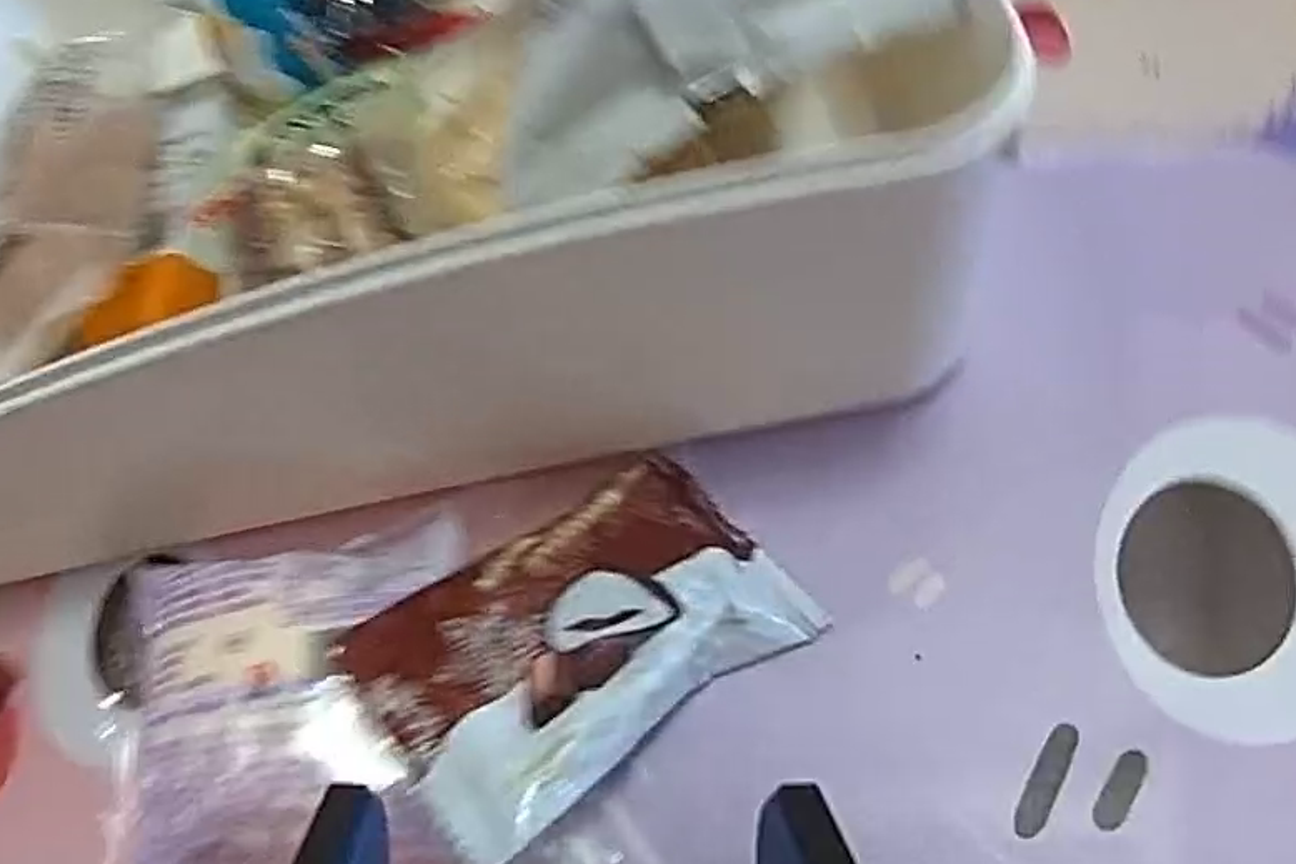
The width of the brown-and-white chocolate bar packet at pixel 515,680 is 4 cm.
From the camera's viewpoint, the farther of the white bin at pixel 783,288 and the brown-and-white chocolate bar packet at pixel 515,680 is the brown-and-white chocolate bar packet.
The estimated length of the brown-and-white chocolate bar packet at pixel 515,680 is 8 cm.
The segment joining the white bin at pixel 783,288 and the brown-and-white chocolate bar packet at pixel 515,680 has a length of 8 cm.
